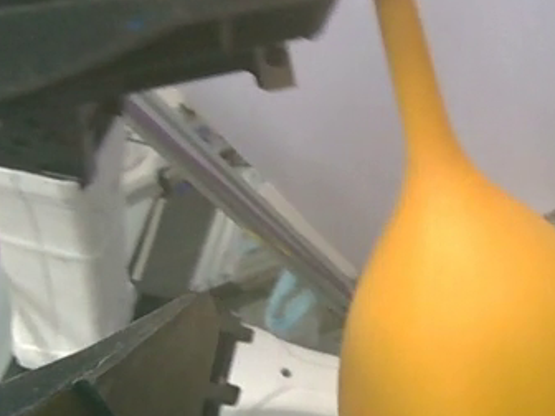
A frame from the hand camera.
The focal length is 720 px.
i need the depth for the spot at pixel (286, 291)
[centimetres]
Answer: Approximately 96.7 cm.
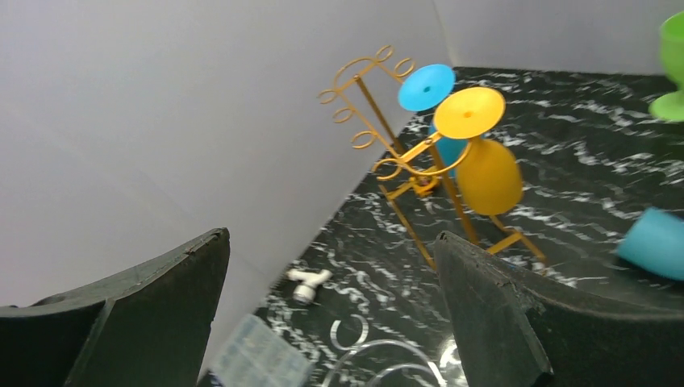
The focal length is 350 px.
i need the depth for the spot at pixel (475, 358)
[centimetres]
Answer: Approximately 10.7 cm.
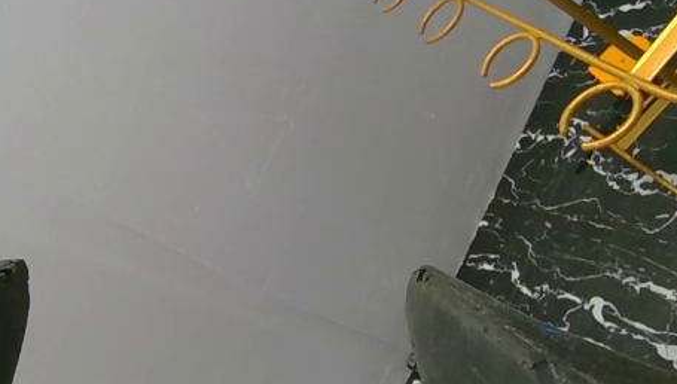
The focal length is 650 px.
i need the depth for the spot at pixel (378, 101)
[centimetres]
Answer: Approximately 71.1 cm.
